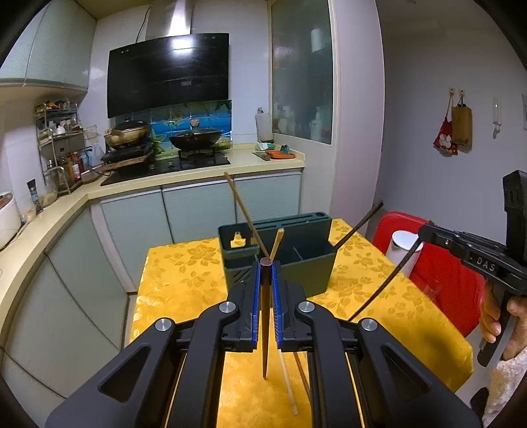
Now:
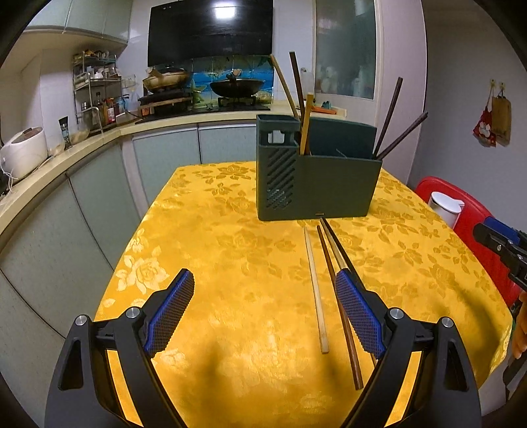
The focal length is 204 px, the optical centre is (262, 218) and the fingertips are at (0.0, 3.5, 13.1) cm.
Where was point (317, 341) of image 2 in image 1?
[290, 408]
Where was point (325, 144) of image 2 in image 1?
[283, 246]
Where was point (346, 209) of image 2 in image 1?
[307, 293]
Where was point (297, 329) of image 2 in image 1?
[275, 402]
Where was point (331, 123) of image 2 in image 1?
[288, 229]
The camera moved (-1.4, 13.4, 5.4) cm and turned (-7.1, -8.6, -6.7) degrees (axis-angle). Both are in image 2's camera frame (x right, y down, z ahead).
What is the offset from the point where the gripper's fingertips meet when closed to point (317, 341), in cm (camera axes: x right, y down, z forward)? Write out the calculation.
In image 1: (290, 408)
Lens distortion: too large to triangulate
Estimated depth ≈ 17.0 cm
Right of the camera ≈ 5.5 cm
Down from the camera ≈ 12.2 cm
From the fingertips = (right, down, depth) - fingertips = (5.5, 12.2, 17.0) - (0.0, 3.5, 13.1) = (5.5, 8.7, 3.9) cm
Between the fingers? no
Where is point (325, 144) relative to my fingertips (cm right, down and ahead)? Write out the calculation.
In image 1: (283, 246)
Lens distortion: too large to triangulate
Estimated depth ≈ 30.7 cm
Right of the camera ≈ 10.3 cm
Down from the camera ≈ -12.2 cm
From the fingertips = (right, down, depth) - fingertips = (10.3, -12.2, 30.7) - (0.0, 3.5, 13.1) = (10.3, -15.7, 17.6) cm
Between the fingers? no
